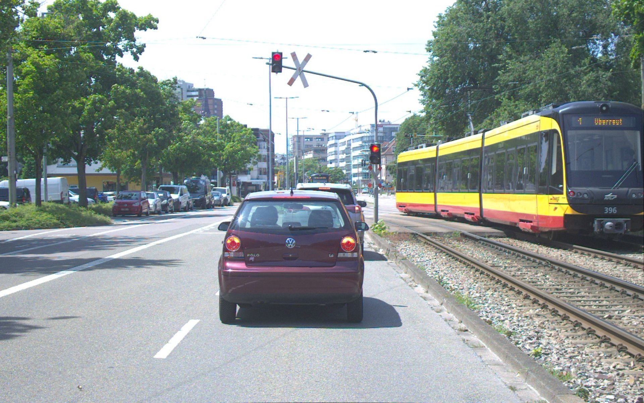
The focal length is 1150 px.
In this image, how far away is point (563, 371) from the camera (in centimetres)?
922

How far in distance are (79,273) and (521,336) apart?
10.2 meters

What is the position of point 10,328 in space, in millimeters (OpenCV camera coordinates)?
(-3285, 1387, 12214)

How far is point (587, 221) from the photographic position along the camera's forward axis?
27021 millimetres

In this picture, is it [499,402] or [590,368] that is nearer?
[499,402]

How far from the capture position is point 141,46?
63420 millimetres

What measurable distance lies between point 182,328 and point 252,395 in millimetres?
4049

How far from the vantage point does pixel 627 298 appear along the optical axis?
16.4 metres

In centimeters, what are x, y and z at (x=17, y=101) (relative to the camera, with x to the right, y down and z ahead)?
(-1333, -420, 5077)

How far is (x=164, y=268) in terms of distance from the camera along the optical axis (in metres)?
21.0

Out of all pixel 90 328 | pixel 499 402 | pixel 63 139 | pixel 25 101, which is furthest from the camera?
pixel 63 139

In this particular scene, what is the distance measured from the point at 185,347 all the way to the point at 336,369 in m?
1.95

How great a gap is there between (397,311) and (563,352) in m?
3.58

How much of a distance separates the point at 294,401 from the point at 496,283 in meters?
10.9

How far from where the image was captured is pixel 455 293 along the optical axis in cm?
1551

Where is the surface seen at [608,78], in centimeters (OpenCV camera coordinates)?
(2003, -821, 7962)

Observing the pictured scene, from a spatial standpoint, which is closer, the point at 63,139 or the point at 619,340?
the point at 619,340

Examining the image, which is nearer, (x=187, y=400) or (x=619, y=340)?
(x=187, y=400)

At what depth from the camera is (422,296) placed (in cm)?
1623

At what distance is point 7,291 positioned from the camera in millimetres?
16368

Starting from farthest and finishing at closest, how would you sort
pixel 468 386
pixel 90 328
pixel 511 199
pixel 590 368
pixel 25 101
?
pixel 25 101 → pixel 511 199 → pixel 90 328 → pixel 590 368 → pixel 468 386

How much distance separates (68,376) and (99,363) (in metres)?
0.67

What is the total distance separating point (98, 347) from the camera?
10.9 metres
